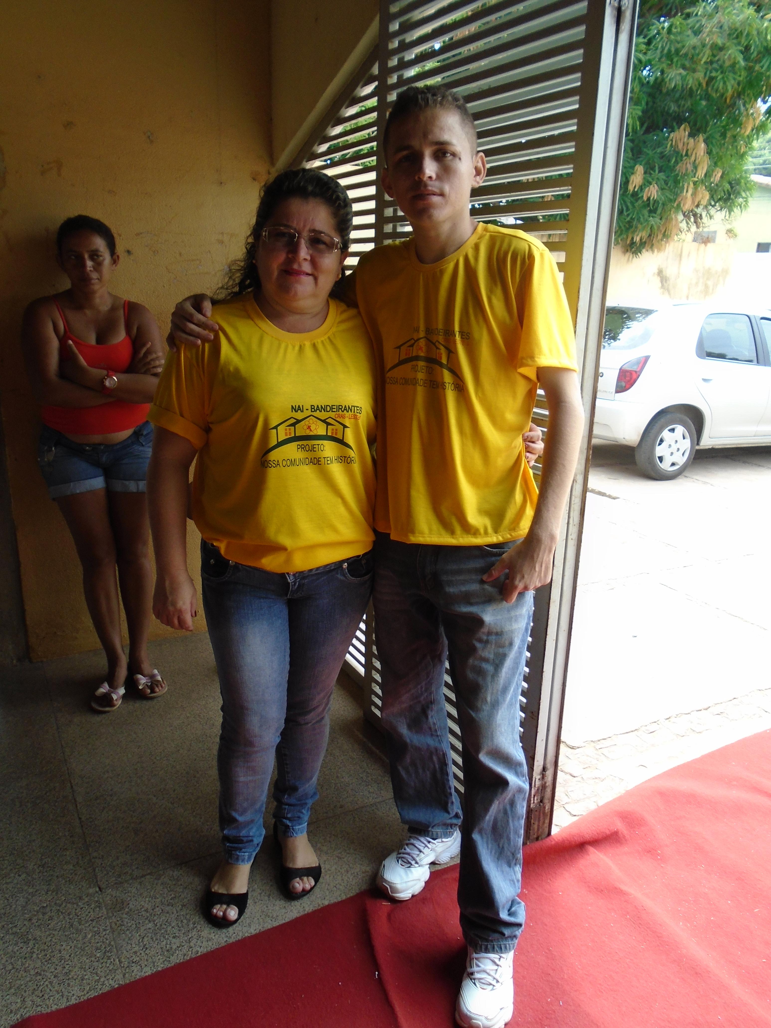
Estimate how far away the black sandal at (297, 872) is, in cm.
188.6
